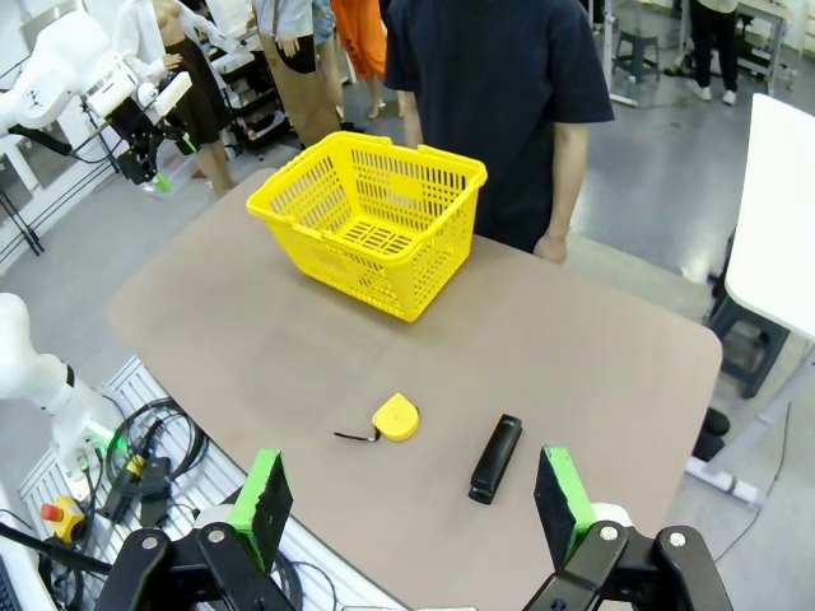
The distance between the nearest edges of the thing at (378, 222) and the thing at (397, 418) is 4.8 inches.
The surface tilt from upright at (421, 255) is 15 deg.
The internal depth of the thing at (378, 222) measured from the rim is 7.3 inches.
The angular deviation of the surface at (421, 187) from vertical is 8 deg.
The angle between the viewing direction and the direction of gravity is 41 deg.
